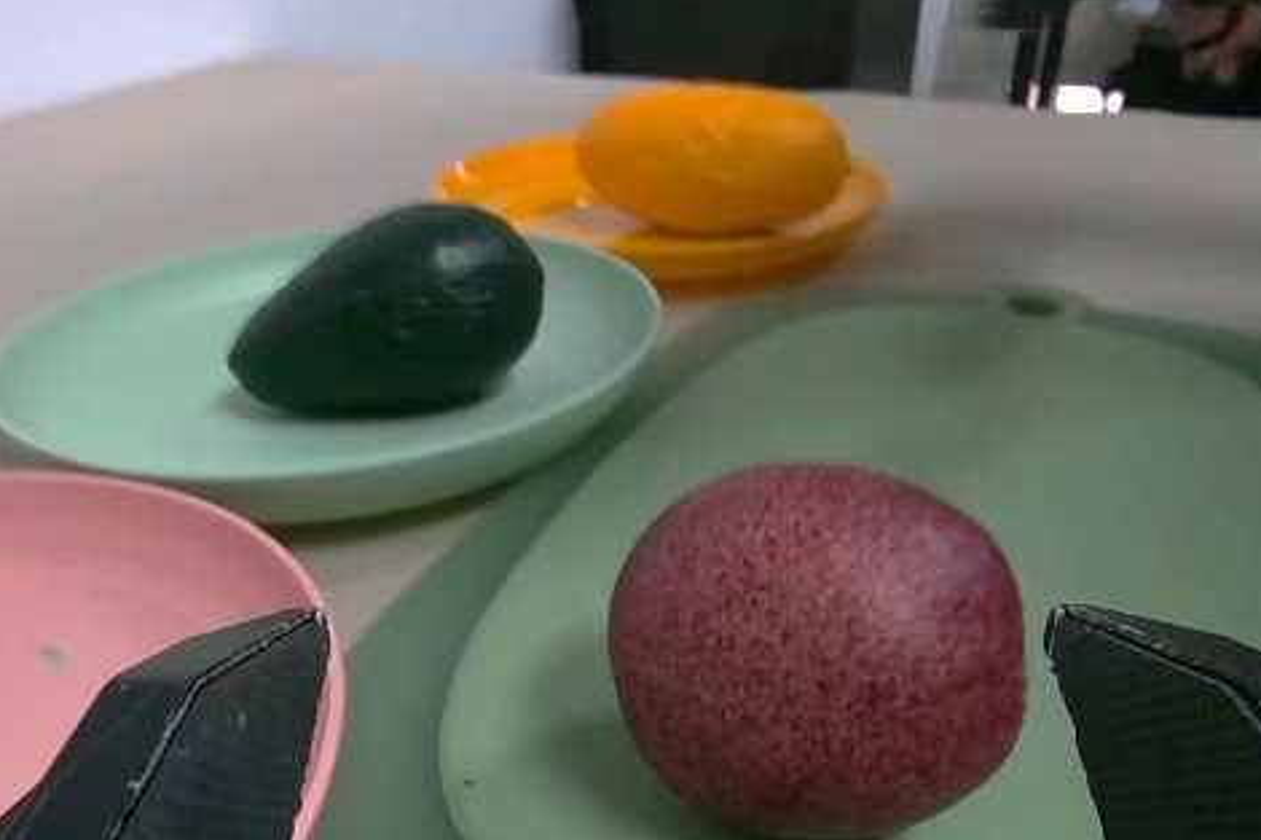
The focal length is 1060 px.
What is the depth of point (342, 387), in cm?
28.9
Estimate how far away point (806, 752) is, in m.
0.144
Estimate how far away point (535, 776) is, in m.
0.178
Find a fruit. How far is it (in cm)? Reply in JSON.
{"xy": [816, 650], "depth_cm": 14.2}
